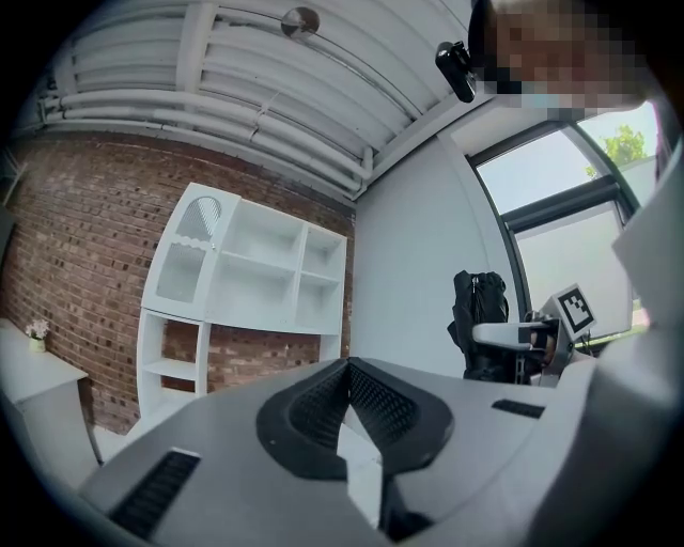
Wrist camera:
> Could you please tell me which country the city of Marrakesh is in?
Marrakesh is in Morocco.
> What is the depth value of the point at x=391, y=172?
about 52.8 in
> Does the point at x=476, y=318 appear deeper in the image than the point at x=343, y=176?
no
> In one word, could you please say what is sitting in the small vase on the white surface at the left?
Flowers
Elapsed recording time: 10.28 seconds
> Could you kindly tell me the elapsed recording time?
The elapsed recording time is 10.28 seconds.
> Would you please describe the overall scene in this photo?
This is a wide fisheye view of a room with a brick wall, a plain pale wall and a white ceiling with exposed pipes. A mostly empty white shelving unit stands against the bricks, and large windows on the right let in daylight. A grey and black gripper fills the foreground, and a person's blurred face is partly visible at the top right.
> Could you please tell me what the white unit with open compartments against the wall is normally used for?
Storing and displaying items
